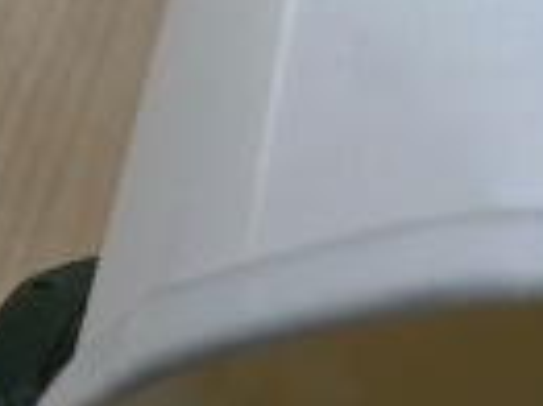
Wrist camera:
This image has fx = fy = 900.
Question: What's the camera depth reading for the point at (80, 76), in cm? Just the number.
Answer: 18.3

Question: distance camera the point at (495, 287)
Report lengths in cm. Just the number.
Answer: 4.5

Question: Is the point at (31, 308) farther from the camera than the point at (6, 84), or is it the other way around?
Answer: point at (6, 84)

